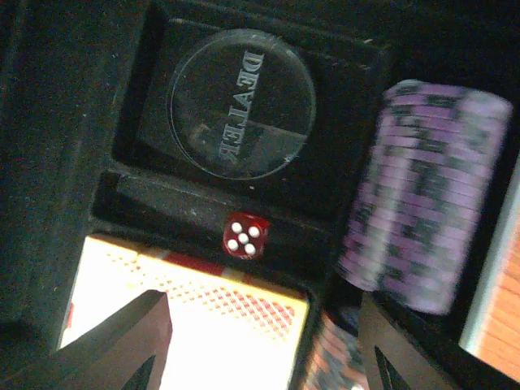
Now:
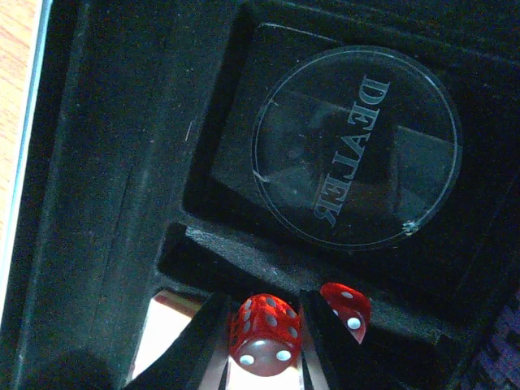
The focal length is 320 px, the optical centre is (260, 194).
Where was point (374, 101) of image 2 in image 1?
[254, 68]
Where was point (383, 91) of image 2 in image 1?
[260, 60]
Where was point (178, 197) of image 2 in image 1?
[107, 149]
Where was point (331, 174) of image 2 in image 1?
[228, 124]
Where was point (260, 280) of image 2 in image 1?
[182, 221]
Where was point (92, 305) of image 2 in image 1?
[28, 269]
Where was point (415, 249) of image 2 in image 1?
[297, 177]
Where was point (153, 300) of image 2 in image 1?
[87, 238]
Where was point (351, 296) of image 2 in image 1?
[251, 215]
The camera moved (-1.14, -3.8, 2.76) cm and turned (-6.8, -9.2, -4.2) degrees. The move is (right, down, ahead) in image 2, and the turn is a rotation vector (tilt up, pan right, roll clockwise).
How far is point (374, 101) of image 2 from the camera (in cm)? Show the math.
Same point in image 1: (254, 68)
Lens distortion: small
Without the rotation = (254, 68) rotated by (6.8, 9.2, 4.2) degrees = (318, 22)
Disparity in y = 22 - 101 = -79 px
Pixels from centre = 22 - 194 = -172 px
Depth = (focal length * move down - pixels from centre * move ahead) / disparity = (320 * (-3.8) - (-172) * 2.76) / (-79) = (-1216 - (-474.72)) / (-79) = -741.28 / (-79) = 9.4 cm
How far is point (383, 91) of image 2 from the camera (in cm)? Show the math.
Same point in image 1: (260, 60)
Lens distortion: small
Without the rotation = (260, 60) rotated by (6.8, 9.2, 4.2) degrees = (326, 12)
Disparity in y = 12 - 91 = -79 px
Pixels from centre = 12 - 194 = -182 px
Depth = (focal length * move down - pixels from centre * move ahead) / disparity = (320 * (-3.8) - (-182) * 2.76) / (-79) = (-1216 - (-502.32)) / (-79) = -713.68 / (-79) = 9.0 cm
